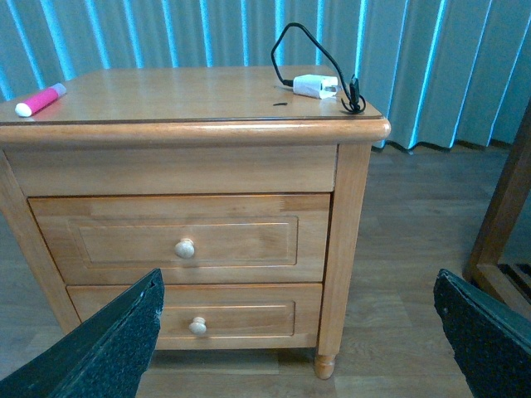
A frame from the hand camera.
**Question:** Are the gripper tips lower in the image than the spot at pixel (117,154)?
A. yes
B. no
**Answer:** A

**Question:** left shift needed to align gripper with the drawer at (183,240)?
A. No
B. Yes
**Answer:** B

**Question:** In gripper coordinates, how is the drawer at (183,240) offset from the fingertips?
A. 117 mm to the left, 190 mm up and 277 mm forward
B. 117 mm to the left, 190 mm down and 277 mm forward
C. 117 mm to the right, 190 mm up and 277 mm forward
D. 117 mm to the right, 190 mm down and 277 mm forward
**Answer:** B

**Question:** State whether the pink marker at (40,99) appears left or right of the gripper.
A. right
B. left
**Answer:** B

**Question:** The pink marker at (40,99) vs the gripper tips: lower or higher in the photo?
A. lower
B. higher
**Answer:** B

